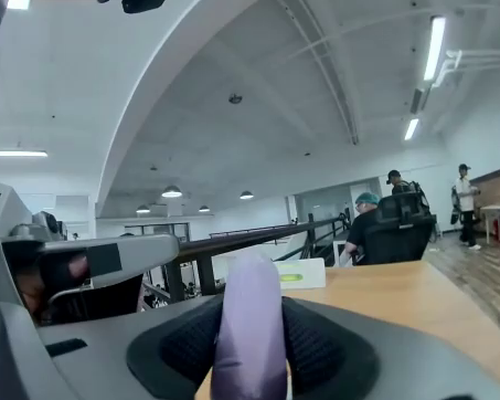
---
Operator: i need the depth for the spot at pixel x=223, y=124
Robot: 12.6 ft
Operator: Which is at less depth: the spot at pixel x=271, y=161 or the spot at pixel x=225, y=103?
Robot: The spot at pixel x=225, y=103
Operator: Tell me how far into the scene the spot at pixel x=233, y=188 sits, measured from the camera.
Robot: 22.4 ft
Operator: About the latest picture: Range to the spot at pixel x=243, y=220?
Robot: 21.5 ft
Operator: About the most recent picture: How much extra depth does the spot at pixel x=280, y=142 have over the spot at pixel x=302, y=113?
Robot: 4.3 ft
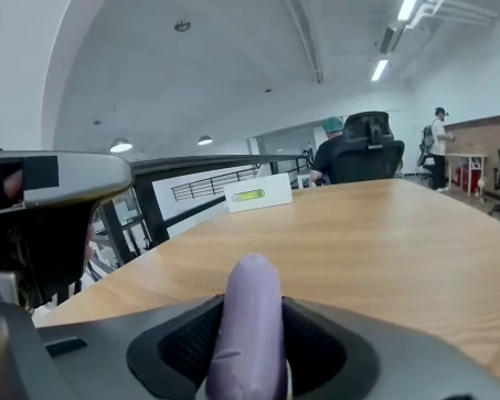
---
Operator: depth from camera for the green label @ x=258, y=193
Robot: 2.0 ft
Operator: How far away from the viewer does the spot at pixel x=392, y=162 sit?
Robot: 2.8 ft
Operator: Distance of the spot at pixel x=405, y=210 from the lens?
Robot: 0.9 ft
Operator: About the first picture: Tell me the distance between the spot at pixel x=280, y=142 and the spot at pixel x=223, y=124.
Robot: 6.3 ft
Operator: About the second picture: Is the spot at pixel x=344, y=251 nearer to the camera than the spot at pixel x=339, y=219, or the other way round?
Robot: The spot at pixel x=344, y=251
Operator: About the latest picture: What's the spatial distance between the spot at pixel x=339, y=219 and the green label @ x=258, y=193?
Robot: 1.0 ft
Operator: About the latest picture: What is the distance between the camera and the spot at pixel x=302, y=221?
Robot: 1.2 ft
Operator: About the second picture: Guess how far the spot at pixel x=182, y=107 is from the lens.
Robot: 16.2 ft
